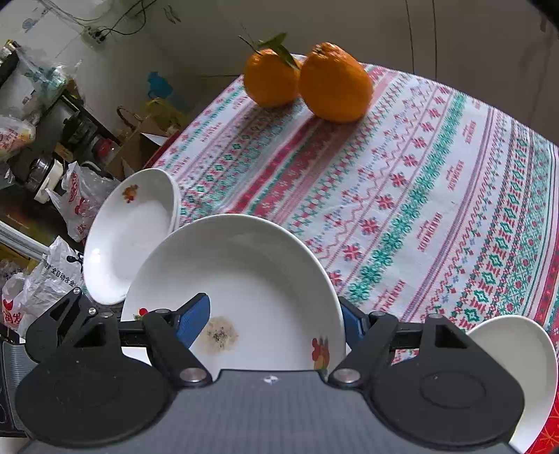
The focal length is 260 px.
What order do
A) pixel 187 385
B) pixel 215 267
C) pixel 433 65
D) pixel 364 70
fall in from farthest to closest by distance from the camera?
pixel 433 65
pixel 364 70
pixel 215 267
pixel 187 385

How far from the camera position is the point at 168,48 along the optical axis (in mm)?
1289

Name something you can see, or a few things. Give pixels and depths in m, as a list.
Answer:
- plate (252, 279): 0.163 m

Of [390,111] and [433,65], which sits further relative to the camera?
[433,65]

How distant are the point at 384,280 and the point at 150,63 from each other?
1865 millimetres

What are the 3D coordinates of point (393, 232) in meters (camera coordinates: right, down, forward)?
(0.105, -0.007, 0.205)

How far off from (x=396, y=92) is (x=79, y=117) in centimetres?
157.2

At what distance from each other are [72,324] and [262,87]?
0.335 meters

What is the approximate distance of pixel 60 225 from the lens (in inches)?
43.76

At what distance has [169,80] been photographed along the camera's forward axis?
144.9 cm

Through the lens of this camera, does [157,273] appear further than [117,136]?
No

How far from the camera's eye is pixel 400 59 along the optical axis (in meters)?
0.660

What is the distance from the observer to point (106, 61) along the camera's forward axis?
1.093 meters

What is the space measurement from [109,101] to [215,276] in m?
1.735

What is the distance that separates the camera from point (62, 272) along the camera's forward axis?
27.69 inches

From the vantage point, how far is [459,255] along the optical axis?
17.5cm

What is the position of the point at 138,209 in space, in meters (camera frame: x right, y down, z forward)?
(-0.182, -0.042, 0.325)

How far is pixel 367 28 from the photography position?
62.2 cm
